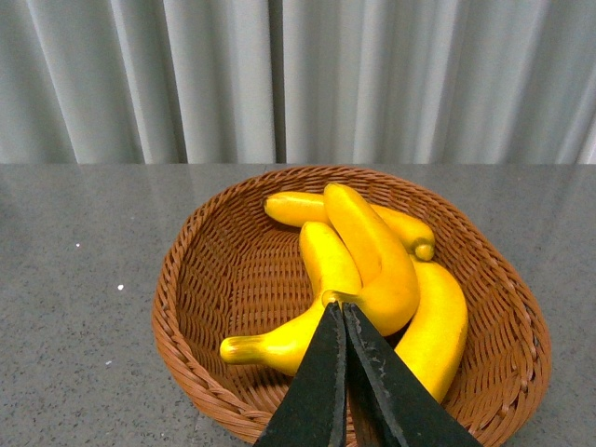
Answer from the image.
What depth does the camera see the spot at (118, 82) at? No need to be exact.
0.62 metres
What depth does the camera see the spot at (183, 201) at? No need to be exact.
0.52 metres
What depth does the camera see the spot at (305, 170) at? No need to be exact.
0.43 metres
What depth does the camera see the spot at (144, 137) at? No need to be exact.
0.63 metres
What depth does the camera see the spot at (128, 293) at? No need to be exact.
0.35 metres
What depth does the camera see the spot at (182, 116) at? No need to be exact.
0.62 metres
